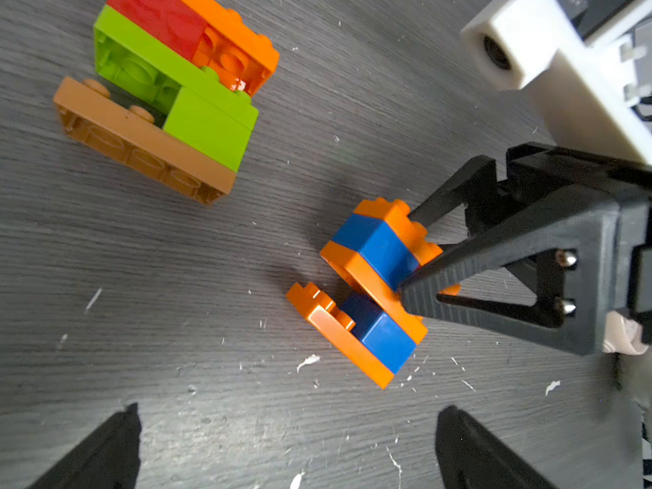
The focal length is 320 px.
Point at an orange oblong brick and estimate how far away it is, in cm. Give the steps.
Pixel: (311, 302)
Endpoints: (293, 285), (392, 378)
Span in pixels = sqrt((392 - 293)**2 + (378 - 285)**2) = 136 px
True span ~ 6.8 cm
Depth = focal length * true span / span in pixels = 320 * 6.8 / 136 = 16.0 cm
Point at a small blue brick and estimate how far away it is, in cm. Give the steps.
Pixel: (378, 332)
Endpoints: (363, 344), (390, 317)
Span in pixels = sqrt((390 - 363)**2 + (344 - 317)**2) = 38 px
True span ~ 1.8 cm
Depth = focal length * true span / span in pixels = 320 * 1.8 / 38 = 15.2 cm
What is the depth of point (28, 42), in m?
0.12
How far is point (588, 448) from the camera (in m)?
0.37
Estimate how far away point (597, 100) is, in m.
0.12
